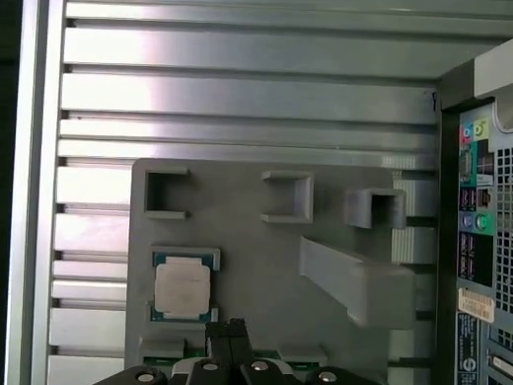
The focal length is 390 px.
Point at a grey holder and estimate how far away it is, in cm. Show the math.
Location: (381, 207)
Opposite edges: (344, 208), (405, 208)
Apparent size = 405 - 344 = 61 px
True size ≈ 4.7 cm
Distance from the camera = focal length * true size / apparent size = 390 * 4.7 / 61 = 30.0 cm
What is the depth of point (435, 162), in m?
0.331
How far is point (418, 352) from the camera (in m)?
0.328
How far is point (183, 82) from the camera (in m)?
0.334
